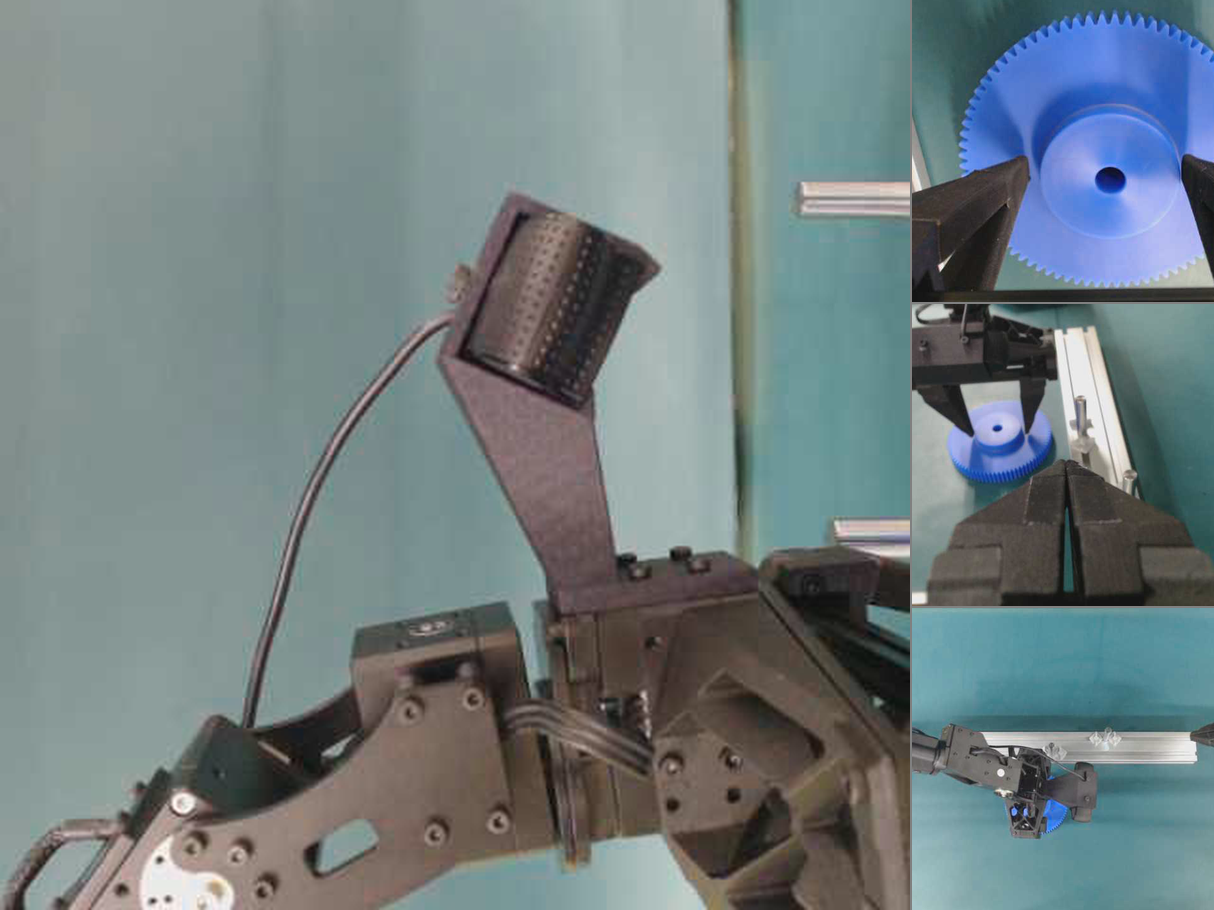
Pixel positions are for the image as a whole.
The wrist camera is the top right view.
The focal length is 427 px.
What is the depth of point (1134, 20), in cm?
17.5
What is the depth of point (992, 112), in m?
0.178
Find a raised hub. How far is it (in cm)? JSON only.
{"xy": [1110, 208], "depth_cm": 18.5}
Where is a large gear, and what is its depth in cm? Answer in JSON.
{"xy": [1113, 87], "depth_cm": 17.5}
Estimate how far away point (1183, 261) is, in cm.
20.8
